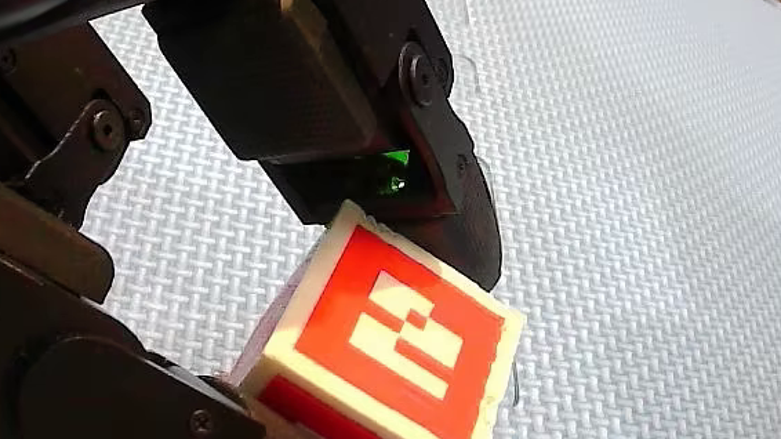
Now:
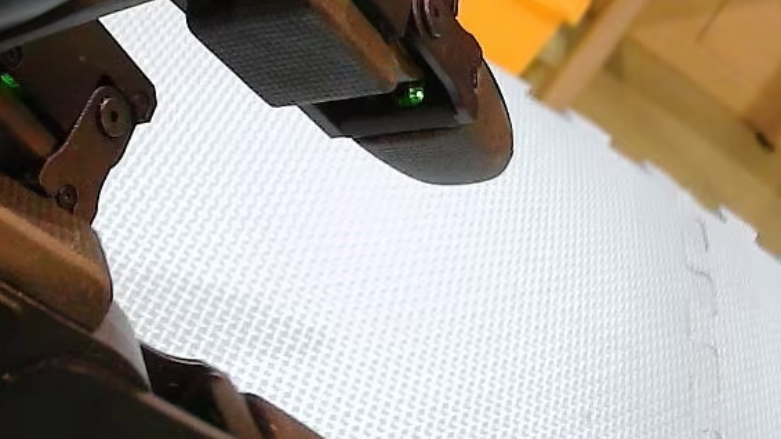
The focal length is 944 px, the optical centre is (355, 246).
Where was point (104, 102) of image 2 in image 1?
moved
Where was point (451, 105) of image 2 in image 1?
moved
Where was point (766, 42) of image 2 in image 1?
out of view
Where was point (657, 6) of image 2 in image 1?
out of view
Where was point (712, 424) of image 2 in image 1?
out of view
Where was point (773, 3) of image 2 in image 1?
out of view
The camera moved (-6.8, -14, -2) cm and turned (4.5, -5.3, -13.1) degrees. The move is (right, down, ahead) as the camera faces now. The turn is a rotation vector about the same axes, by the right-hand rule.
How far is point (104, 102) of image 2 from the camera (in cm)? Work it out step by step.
Match in image 1: it moved, so can't triangulate
Depth ~ 12.7 cm
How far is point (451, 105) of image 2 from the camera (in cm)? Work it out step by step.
Match in image 1: it moved, so can't triangulate
Depth ~ 13.7 cm
